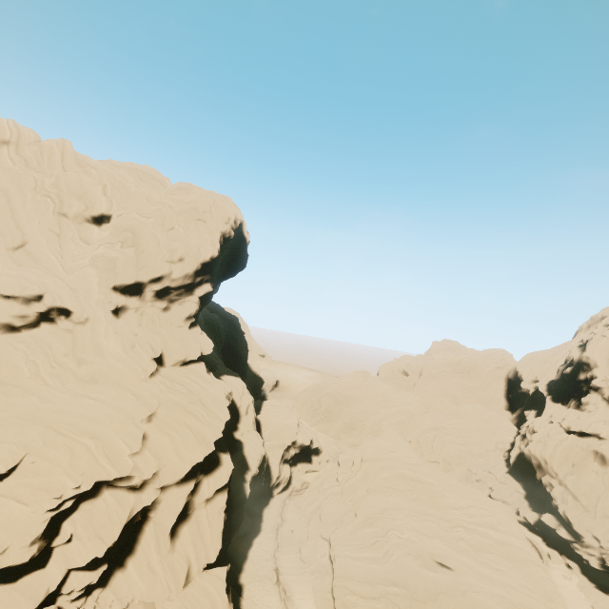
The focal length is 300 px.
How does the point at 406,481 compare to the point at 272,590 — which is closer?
the point at 272,590

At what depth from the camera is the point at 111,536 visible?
2053cm

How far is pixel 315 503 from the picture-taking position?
44344mm

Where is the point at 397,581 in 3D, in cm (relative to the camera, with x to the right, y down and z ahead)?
(926, 2768, 3039)

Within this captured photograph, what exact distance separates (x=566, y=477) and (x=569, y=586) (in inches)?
548

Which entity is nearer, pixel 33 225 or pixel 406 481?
pixel 33 225

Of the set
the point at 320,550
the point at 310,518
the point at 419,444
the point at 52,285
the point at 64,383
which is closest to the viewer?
the point at 64,383

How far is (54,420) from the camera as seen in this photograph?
2275cm

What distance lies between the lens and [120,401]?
25.5 metres

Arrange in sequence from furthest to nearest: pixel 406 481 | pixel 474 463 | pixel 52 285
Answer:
pixel 474 463 > pixel 406 481 > pixel 52 285

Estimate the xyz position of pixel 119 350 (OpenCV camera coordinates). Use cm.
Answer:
(-1743, 435, 2867)

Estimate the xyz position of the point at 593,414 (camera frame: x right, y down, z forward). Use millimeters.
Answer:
(44102, 16784, 46500)

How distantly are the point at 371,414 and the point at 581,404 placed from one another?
39392 mm

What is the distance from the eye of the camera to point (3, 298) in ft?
85.9

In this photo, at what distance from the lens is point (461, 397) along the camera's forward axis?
7706 centimetres

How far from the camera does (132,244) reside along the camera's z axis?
31250mm

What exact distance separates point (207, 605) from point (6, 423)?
20424mm

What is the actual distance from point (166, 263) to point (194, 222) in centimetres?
606

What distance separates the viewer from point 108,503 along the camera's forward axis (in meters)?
21.2

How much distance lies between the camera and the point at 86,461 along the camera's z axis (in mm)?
21312

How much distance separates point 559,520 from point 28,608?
202 feet

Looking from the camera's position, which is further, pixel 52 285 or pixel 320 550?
pixel 320 550

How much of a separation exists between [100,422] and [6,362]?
990cm
